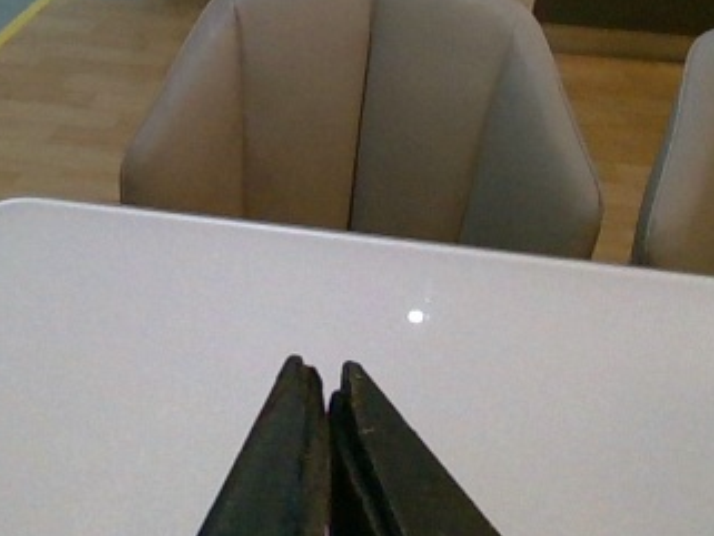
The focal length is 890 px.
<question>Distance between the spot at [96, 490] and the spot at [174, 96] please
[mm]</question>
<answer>433 millimeters</answer>
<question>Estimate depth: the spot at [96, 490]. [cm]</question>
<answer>54.2 centimeters</answer>
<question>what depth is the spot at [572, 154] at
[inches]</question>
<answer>33.0 inches</answer>
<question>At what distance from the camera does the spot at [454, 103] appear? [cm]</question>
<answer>86.4 centimeters</answer>
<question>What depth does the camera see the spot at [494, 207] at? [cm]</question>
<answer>88.3 centimeters</answer>
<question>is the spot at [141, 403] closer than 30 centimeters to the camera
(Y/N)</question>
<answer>N</answer>
